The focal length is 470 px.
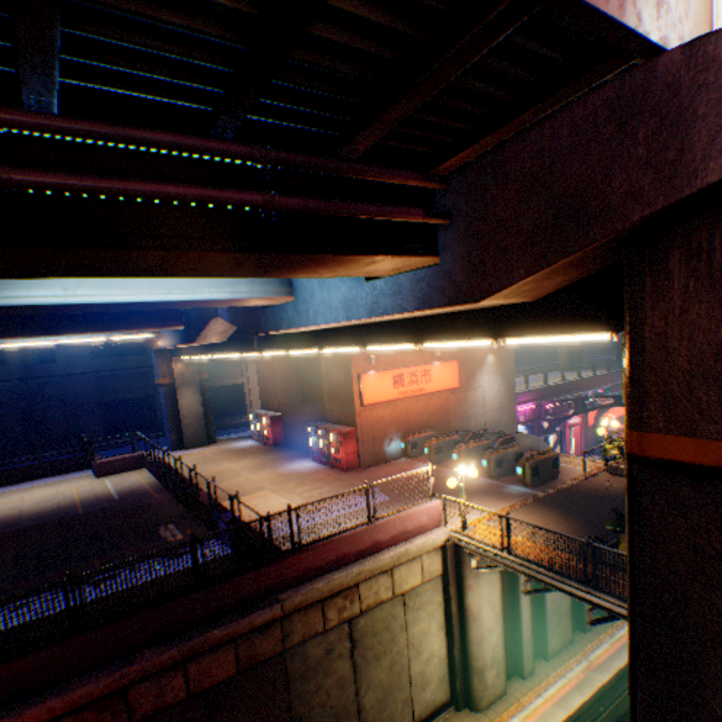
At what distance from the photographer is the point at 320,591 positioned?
1199 cm

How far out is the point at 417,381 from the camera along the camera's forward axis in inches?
973

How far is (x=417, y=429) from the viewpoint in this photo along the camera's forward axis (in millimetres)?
24957

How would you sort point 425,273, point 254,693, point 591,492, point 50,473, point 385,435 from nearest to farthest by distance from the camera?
1. point 425,273
2. point 254,693
3. point 591,492
4. point 385,435
5. point 50,473

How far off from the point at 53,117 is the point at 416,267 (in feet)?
19.1

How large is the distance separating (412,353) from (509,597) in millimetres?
12663

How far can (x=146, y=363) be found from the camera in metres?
40.2

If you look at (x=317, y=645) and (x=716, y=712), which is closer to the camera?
(x=716, y=712)

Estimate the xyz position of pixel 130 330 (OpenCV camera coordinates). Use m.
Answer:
(-10.10, -1.27, 20.76)

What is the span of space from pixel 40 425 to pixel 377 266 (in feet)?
132

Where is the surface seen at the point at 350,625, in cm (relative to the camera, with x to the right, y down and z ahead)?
(-28, 755, 1276)

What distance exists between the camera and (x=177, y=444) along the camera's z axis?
31053 millimetres

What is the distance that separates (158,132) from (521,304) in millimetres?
6129

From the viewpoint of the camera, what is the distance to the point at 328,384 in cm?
2457

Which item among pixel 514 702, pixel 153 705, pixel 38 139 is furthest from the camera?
pixel 514 702

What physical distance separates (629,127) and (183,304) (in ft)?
32.0

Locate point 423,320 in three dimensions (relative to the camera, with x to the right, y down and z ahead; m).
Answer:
(1.42, -0.88, 10.56)

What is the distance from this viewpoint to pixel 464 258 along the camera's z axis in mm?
7507

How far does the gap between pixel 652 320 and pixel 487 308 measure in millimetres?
3482

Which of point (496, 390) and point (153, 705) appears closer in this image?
point (153, 705)

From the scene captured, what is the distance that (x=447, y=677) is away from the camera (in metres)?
14.9

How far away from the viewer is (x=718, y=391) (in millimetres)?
5269

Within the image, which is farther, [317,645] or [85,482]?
[85,482]
